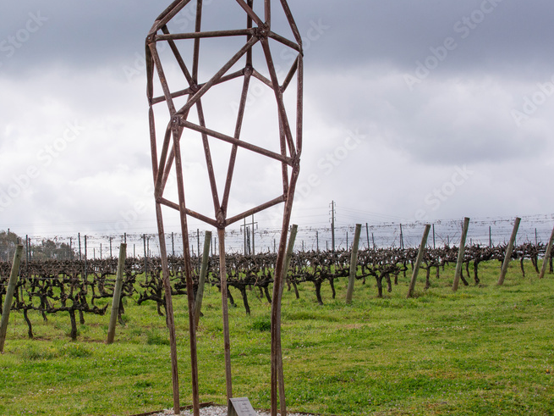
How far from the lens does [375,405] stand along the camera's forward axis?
835 cm

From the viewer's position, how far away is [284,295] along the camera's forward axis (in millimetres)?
25881

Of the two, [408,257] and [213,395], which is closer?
[213,395]

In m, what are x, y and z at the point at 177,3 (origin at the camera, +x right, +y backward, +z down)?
(-0.99, -6.82, -2.02)

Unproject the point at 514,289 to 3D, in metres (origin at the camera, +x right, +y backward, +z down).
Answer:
(7.93, -24.09, 2.72)

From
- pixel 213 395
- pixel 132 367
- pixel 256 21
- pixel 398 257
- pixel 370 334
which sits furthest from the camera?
pixel 398 257

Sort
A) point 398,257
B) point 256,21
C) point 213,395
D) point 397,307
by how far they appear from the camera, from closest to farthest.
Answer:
point 256,21
point 213,395
point 397,307
point 398,257

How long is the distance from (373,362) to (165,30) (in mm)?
6704

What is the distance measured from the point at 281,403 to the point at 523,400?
326cm

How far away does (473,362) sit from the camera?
36.1 ft

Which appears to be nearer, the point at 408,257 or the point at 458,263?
the point at 458,263

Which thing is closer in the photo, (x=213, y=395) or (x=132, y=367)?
(x=213, y=395)

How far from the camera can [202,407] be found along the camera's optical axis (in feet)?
25.4

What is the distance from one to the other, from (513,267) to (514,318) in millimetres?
21950

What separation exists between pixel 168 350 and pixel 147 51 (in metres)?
7.72

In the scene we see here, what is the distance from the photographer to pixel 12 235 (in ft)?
225

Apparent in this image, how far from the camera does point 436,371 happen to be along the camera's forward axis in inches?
406

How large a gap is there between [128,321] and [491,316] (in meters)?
9.12

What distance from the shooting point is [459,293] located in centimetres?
2309

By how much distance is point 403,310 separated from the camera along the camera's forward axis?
765 inches

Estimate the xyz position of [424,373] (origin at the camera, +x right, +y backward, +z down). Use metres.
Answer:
(2.09, -10.17, 2.36)

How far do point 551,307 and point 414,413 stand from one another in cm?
1224

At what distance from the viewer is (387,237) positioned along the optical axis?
46.1 metres
